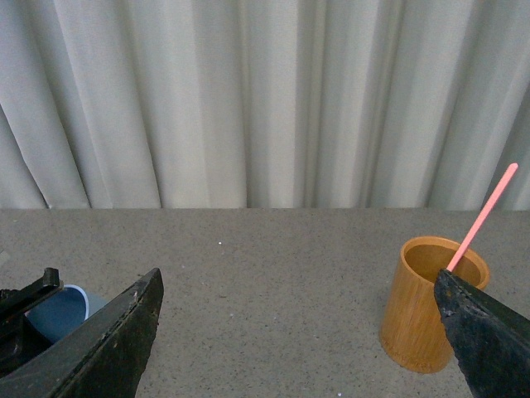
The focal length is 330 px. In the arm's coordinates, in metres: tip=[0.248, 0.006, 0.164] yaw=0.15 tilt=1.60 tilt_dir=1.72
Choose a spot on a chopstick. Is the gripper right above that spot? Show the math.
Chopstick: pixel (482, 217)
Going straight down, the gripper lands: below the picture
Error right in the picture ≈ 0.209 m
Error up in the picture ≈ 0.209 m
Picture right, in the arm's axes = (cos(yaw), sin(yaw)) = (cos(0.15), sin(0.15)) = (0.989, 0.149)
Picture up, in the arm's axes = (-sin(yaw), cos(yaw)) = (-0.149, 0.989)
Move = error right × picture right + error up × picture up = 0.209 × (0.989, 0.149) + 0.209 × (-0.149, 0.989) = (0.176, 0.238) m
Target = tip + move = (0.248, 0.006) + (0.176, 0.238) = (0.424, 0.244) m
Distance to move = √(0.176² + 0.238²) = 0.296 m
Lined up (within 0.02 m)? 0.296 ≥ 0.02, so no
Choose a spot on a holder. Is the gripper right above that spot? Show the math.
Holder: pixel (418, 324)
Going straight down, the gripper lands: below the picture
Error right in the picture ≈ 0.140 m
Error up in the picture ≈ 0.156 m
Picture right, in the arm's axes = (cos(yaw), sin(yaw)) = (cos(0.15), sin(0.15)) = (0.989, 0.149)
Picture up, in the arm's axes = (-sin(yaw), cos(yaw)) = (-0.149, 0.989)
Move = error right × picture right + error up × picture up = 0.140 × (0.989, 0.149) + 0.156 × (-0.149, 0.989) = (0.115, 0.175) m
Target = tip + move = (0.248, 0.006) + (0.115, 0.175) = (0.363, 0.181) m
Distance to move = √(0.115² + 0.175²) = 0.209 m
Lined up (within 0.02 m)? 0.209 ≥ 0.02, so no
